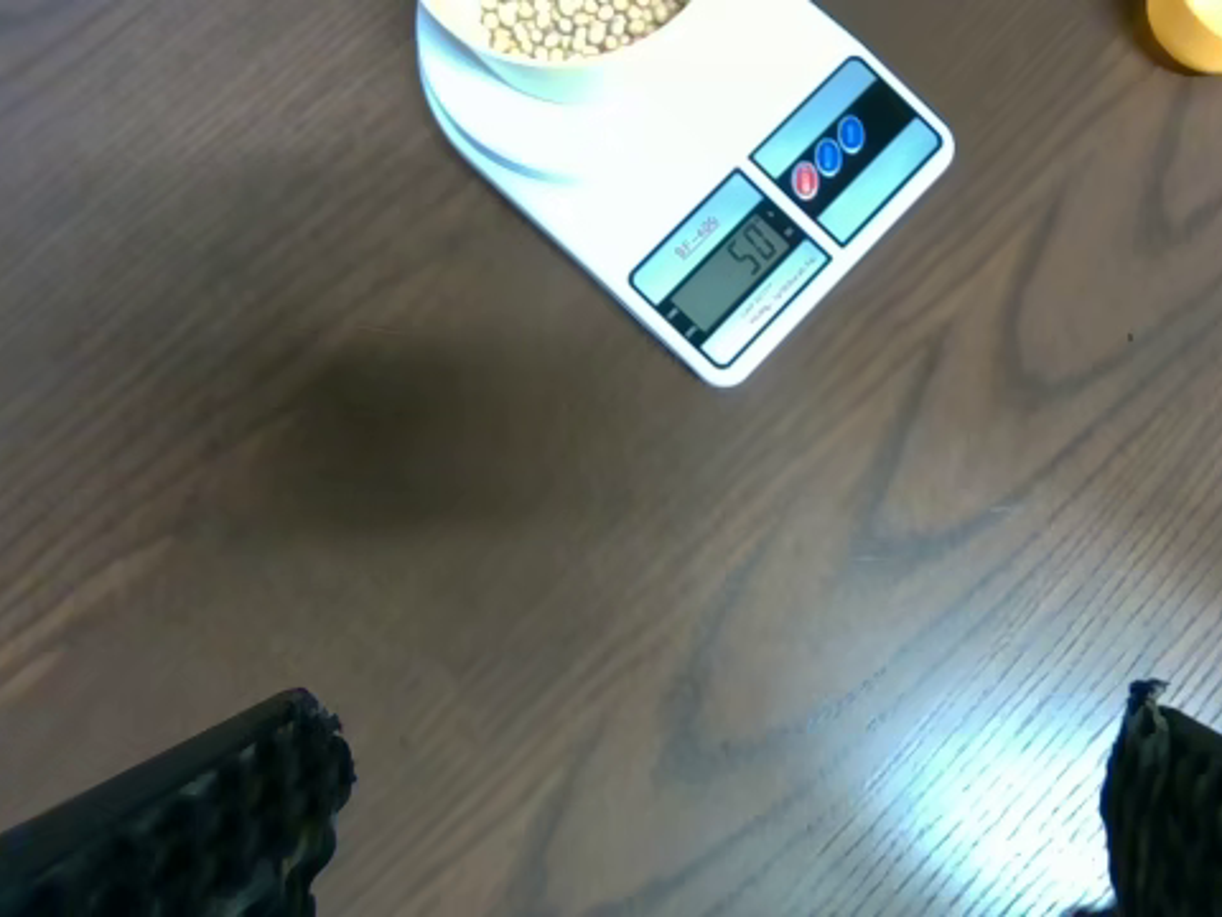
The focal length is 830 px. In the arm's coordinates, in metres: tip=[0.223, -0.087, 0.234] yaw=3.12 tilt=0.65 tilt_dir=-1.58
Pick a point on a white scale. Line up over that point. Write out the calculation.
White scale: at (716, 187)
Spot straight below the gripper: (732, 658)
Offset right in the image ≈ -0.009 m
Offset up in the image ≈ 0.191 m
Image right, in the arm's axes = (cos(yaw), sin(yaw)) = (cos(3.12), sin(3.12)) = (-1.000, 0.022)
Image up, in the arm's axes = (-sin(yaw), cos(yaw)) = (-0.022, -1.000)
Move = offset right × image right + offset up × image up = -0.009 × (-1.000, 0.022) + 0.191 × (-0.022, -1.000) = (0.005, -0.191) m
Goal = tip + move = (0.223, -0.087) + (0.005, -0.191) = (0.228, -0.278) m
Distance to move = √(0.005² + (-0.191)²) = 0.191 m
Lined up before moving (within 0.02 m)? 0.191 ≥ 0.02, so no
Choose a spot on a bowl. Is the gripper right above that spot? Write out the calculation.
Bowl: at (1220, 36)
Spot straight below the gripper: (732, 658)
Offset right in the image ≈ 0.206 m
Offset up in the image ≈ 0.264 m
Image right, in the arm's axes = (cos(yaw), sin(yaw)) = (cos(3.12), sin(3.12)) = (-1.000, 0.022)
Image up, in the arm's axes = (-sin(yaw), cos(yaw)) = (-0.022, -1.000)
Move = offset right × image right + offset up × image up = 0.206 × (-1.000, 0.022) + 0.264 × (-0.022, -1.000) = (-0.212, -0.259) m
Goal = tip + move = (0.223, -0.087) + (-0.212, -0.259) = (0.011, -0.346) m
Distance to move = √((-0.212)² + (-0.259)²) = 0.335 m
Lined up (within 0.02 m)? 0.335 ≥ 0.02, so no
